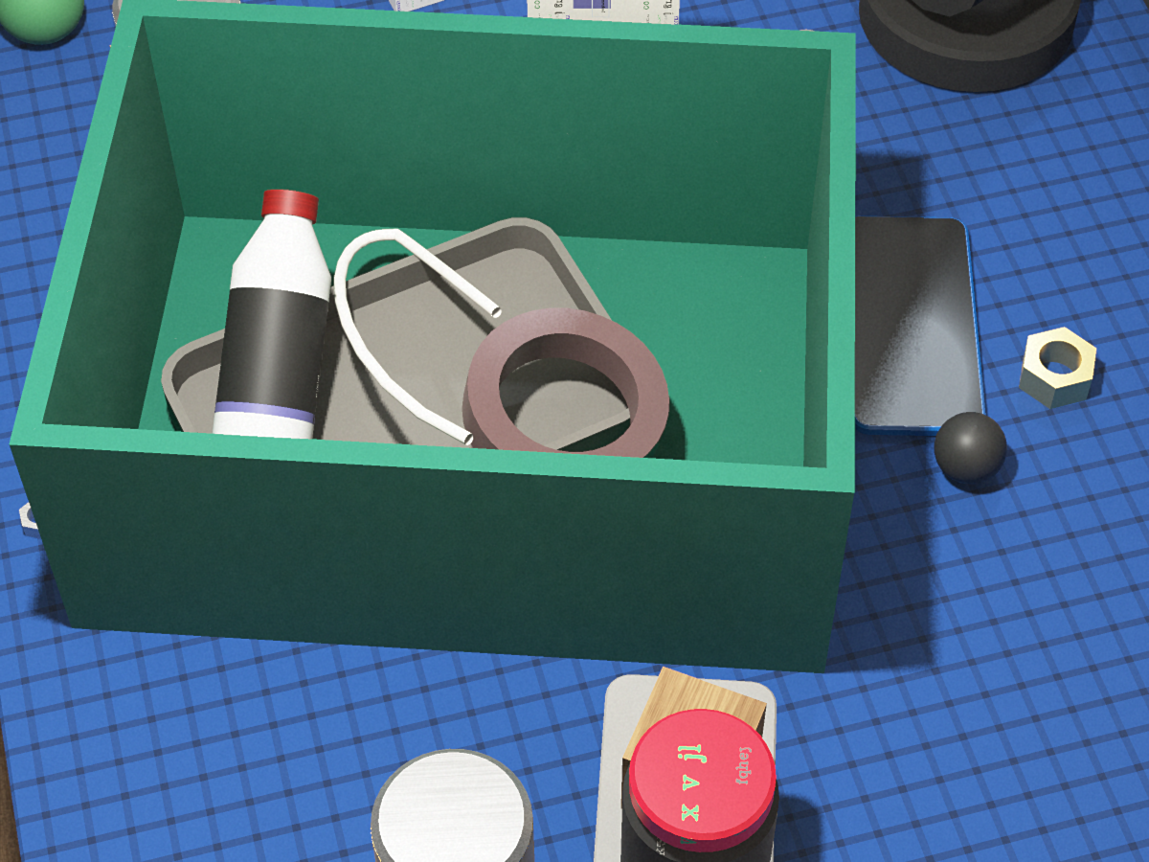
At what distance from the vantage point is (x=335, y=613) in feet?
4.042

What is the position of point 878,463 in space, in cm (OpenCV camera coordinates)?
(17.0, 1.8, 132.5)

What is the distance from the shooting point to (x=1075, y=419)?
134.2cm

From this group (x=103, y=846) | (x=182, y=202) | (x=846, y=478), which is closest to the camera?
(x=846, y=478)

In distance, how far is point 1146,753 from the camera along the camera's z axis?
1.219 meters

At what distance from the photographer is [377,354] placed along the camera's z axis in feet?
4.427

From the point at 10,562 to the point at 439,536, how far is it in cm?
27.1

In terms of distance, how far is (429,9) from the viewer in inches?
60.34

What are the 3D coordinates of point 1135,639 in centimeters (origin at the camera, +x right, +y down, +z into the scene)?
(29.7, 11.0, 125.8)

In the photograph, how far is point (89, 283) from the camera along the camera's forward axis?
120.9 centimetres

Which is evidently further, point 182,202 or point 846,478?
point 182,202

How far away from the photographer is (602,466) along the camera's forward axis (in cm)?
111.7

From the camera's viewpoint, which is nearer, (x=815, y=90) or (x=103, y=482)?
(x=103, y=482)

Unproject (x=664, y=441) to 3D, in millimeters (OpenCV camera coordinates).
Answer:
(51, 6, 1330)

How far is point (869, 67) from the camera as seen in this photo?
1501mm

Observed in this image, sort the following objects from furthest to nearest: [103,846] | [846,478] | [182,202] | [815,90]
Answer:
[182,202] → [815,90] → [103,846] → [846,478]

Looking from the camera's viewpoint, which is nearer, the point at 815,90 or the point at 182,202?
the point at 815,90

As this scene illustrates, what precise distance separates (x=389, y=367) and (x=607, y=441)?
0.443 feet

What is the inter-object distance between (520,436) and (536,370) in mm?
99

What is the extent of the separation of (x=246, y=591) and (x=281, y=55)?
303 millimetres

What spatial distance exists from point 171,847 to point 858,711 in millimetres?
358

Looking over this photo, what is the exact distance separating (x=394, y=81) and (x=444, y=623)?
30.8 centimetres

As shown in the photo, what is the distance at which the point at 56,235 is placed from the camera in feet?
4.669
